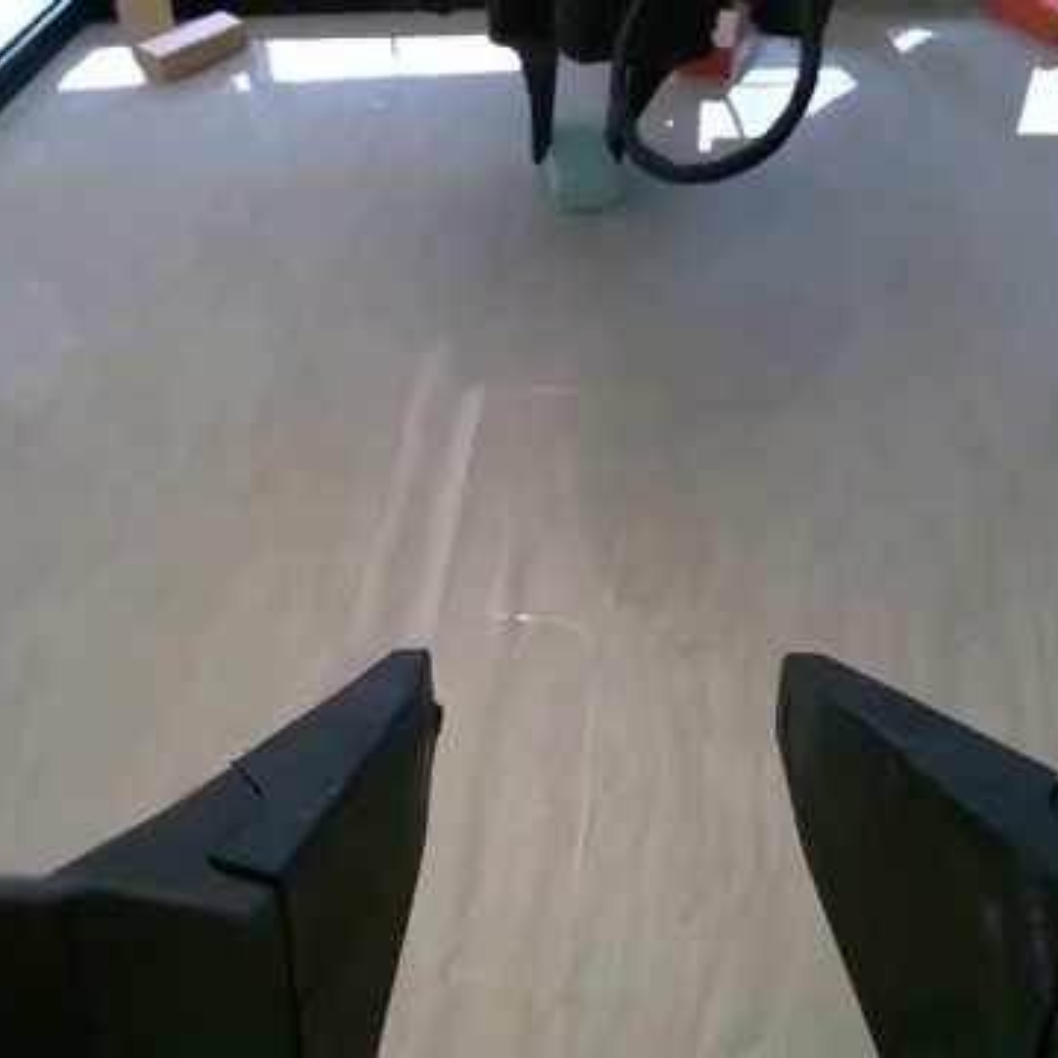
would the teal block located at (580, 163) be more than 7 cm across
no
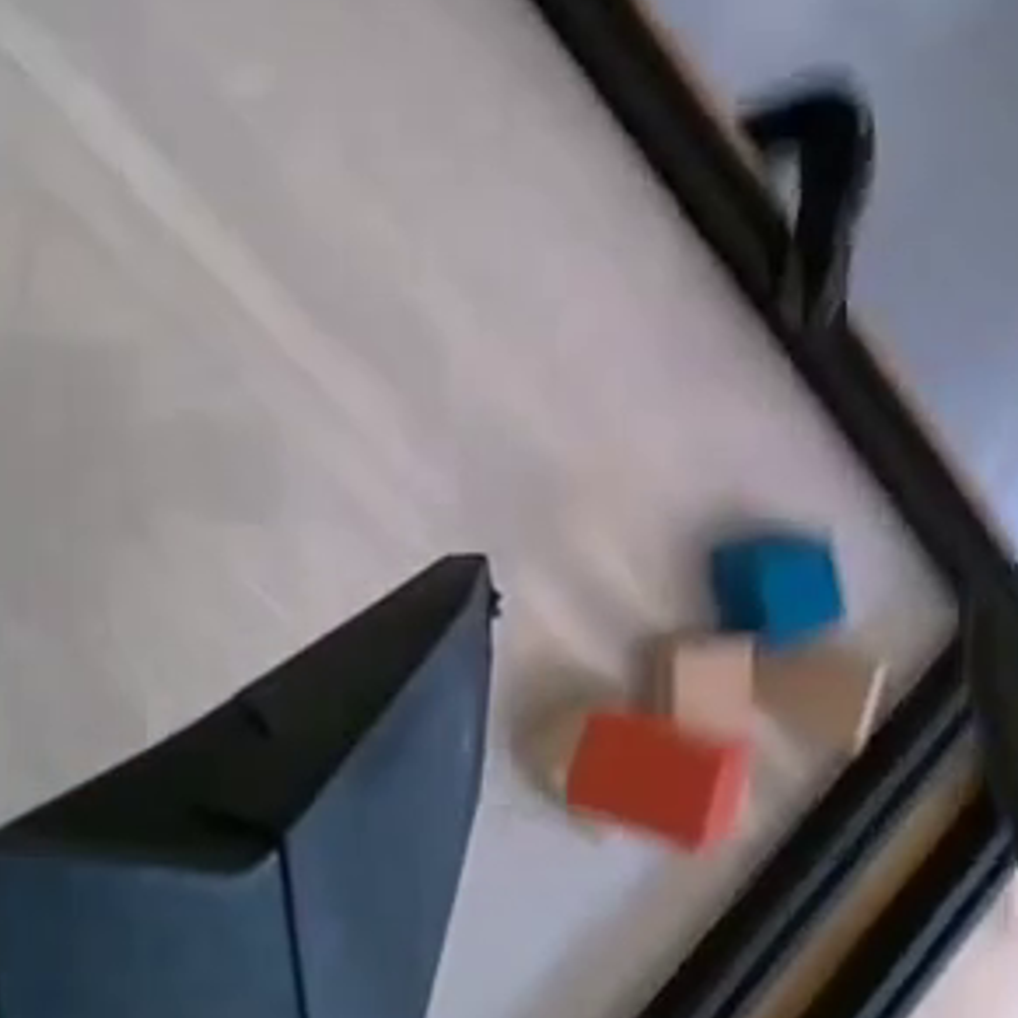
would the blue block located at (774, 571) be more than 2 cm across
yes
